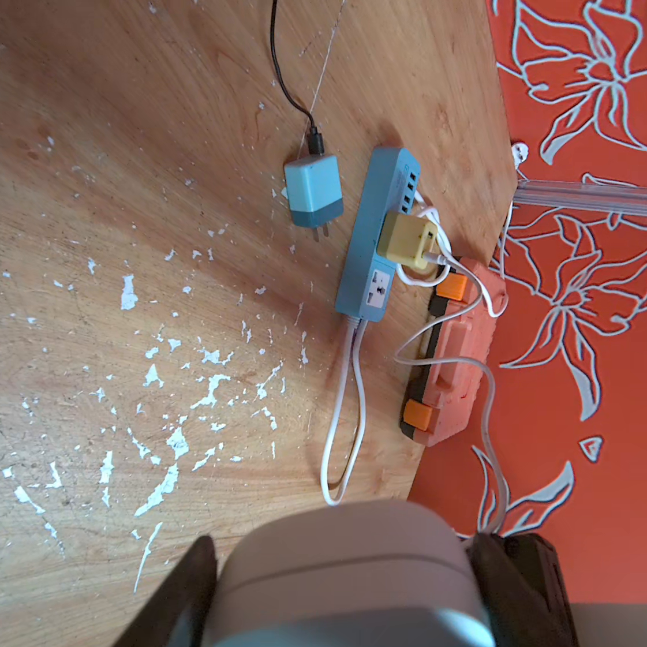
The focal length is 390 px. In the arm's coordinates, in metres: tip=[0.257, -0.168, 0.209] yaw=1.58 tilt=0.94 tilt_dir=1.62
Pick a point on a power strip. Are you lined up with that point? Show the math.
Power strip: pixel (393, 167)
Going straight down, the gripper lands at: (35, 342)
Gap right in the image ≈ 0.298 m
Gap up in the image ≈ 0.066 m
Image right, in the arm's axes = (cos(yaw), sin(yaw)) = (cos(1.58), sin(1.58)) = (-0.009, 1.000)
Image up, in the arm's axes = (-sin(yaw), cos(yaw)) = (-1.000, -0.009)
Move = gap right · image right + gap up · image up = 0.298 · (-0.009, 1.000) + 0.066 · (-1.000, -0.009) = (-0.069, 0.297) m
New position = tip + move = (0.257, -0.168) + (-0.069, 0.297) = (0.188, 0.129) m
Length of the move = √((-0.069)² + 0.297²) = 0.305 m
Lined up (within 0.02 m)? 0.305 ≥ 0.02, so no
